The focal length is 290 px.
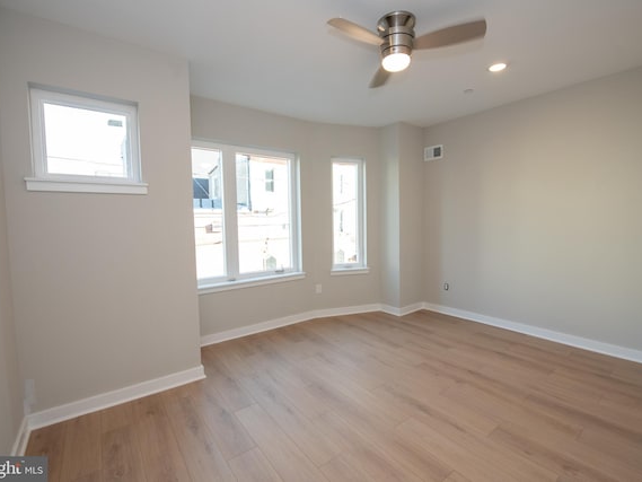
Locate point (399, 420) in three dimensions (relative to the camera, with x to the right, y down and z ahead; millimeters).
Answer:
(544, 1227, 1992)

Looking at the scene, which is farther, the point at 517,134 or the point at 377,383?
the point at 517,134

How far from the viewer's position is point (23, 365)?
198cm

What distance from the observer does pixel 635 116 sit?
103 inches

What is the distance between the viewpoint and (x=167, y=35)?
214 centimetres

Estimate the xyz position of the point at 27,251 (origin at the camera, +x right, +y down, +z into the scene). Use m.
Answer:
(-1.90, 0.07, 1.97)

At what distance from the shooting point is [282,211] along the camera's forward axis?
157 inches

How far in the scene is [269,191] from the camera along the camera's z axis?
12.7 feet

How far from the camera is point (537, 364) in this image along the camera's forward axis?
106 inches

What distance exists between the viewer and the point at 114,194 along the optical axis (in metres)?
2.21

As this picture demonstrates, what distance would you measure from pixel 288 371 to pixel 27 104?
2.71 metres

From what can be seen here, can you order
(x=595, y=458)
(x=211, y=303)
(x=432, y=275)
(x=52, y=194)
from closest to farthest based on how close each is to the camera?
(x=595, y=458), (x=52, y=194), (x=211, y=303), (x=432, y=275)

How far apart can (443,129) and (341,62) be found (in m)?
2.27

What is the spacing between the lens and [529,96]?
321cm

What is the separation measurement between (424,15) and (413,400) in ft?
8.86

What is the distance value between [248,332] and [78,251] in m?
1.98

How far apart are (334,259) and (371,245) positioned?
592 mm

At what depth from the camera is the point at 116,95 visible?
2214 millimetres

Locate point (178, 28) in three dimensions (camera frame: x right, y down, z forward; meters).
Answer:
(-0.98, -1.46, 2.07)

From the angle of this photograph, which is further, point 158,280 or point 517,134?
point 517,134

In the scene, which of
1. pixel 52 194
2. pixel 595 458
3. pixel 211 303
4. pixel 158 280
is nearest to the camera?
pixel 595 458

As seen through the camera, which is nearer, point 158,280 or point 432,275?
point 158,280

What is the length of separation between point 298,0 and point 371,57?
0.80m
